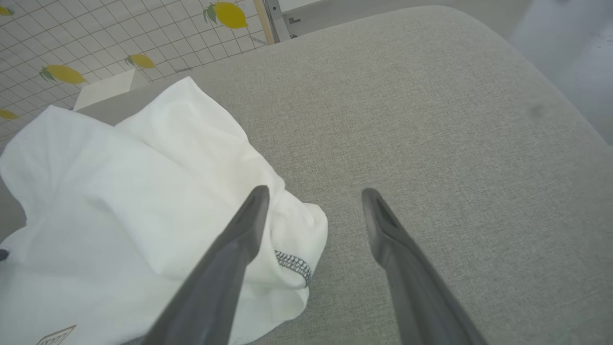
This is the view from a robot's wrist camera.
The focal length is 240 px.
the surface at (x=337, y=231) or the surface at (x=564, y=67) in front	the surface at (x=337, y=231)
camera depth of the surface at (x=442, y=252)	17.5 cm
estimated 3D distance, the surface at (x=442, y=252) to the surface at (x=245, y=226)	16.0 cm
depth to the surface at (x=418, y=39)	29.1 cm
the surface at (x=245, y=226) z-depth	8.1 cm
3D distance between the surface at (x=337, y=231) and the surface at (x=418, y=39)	26.3 cm
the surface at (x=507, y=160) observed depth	20.2 cm
